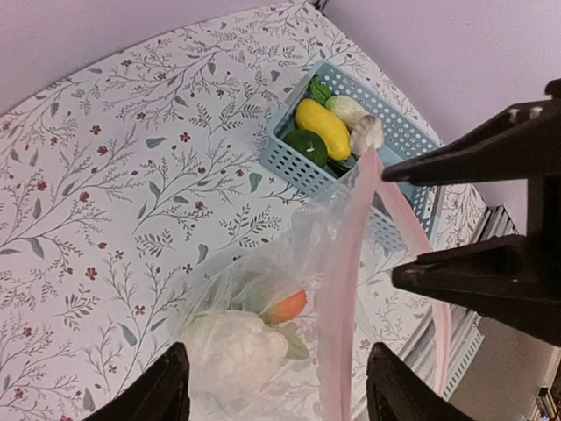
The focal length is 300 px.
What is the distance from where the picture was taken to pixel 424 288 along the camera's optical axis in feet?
0.331

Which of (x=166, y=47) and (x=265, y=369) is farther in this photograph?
(x=166, y=47)

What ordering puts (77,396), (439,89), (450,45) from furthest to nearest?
(439,89), (450,45), (77,396)

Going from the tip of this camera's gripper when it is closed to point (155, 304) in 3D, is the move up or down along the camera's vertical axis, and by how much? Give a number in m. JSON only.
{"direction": "down", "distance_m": 0.071}

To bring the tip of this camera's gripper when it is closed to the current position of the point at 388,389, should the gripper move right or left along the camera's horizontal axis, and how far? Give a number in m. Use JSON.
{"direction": "right", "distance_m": 0.032}

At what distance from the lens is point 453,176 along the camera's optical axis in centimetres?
8.4

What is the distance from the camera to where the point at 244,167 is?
44.0cm

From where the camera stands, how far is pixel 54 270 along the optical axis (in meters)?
0.308

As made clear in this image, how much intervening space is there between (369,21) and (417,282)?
0.759 m

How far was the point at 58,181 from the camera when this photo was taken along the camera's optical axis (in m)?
0.344

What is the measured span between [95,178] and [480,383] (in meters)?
0.789

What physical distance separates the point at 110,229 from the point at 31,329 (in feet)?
0.587

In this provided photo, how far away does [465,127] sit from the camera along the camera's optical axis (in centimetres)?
61.4

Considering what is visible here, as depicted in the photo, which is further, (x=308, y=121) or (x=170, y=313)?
(x=308, y=121)

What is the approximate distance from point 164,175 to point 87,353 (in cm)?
26.3

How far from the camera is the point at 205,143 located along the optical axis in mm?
433

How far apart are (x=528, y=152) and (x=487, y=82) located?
0.643 m

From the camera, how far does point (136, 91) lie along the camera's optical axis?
42.5cm

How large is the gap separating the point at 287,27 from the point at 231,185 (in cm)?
41.5

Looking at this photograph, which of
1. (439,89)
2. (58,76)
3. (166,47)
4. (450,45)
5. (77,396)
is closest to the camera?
(77,396)

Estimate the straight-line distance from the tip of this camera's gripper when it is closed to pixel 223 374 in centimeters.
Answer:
24.3

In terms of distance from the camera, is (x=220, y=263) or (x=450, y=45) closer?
(x=220, y=263)

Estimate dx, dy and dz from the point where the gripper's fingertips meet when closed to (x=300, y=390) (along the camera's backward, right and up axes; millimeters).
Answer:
(-249, 29, -190)

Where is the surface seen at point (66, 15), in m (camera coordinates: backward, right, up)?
(-0.301, -0.312, 0.281)

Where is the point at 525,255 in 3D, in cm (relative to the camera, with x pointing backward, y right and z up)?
(-9.7, 10.7, -2.1)

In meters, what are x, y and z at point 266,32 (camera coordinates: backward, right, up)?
(-0.563, -0.023, 0.370)

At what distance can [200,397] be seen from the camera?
303 millimetres
